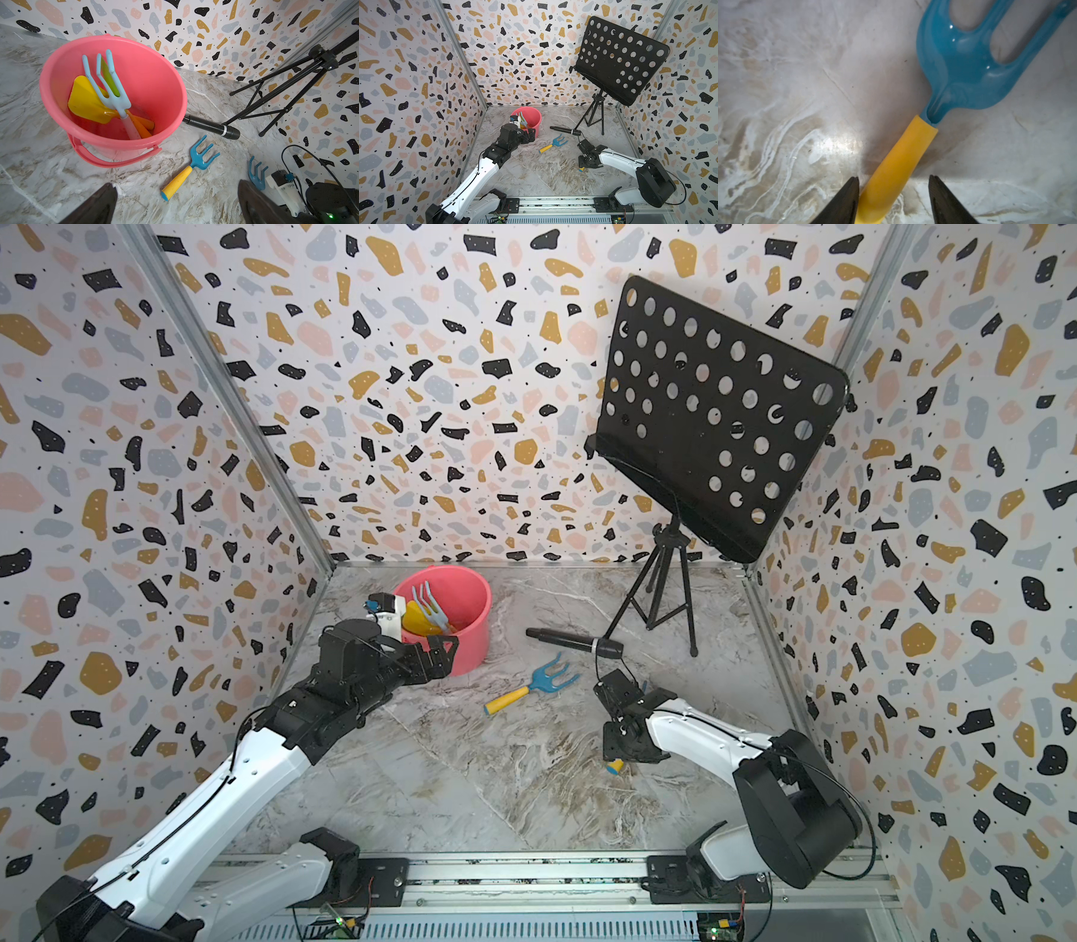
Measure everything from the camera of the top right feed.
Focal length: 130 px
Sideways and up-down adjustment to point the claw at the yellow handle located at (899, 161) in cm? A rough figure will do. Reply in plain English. Aiming the tool tip at the yellow handle located at (899, 161) without moving forward requires 0 centimeters to the right and 2 centimeters up.
